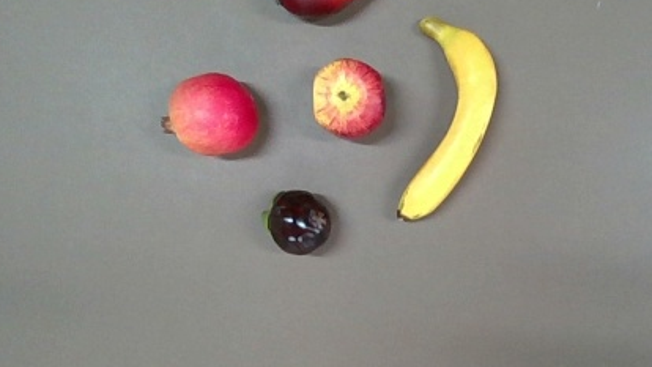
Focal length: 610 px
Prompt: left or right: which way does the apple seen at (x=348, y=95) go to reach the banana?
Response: right

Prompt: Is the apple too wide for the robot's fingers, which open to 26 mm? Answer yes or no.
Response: yes

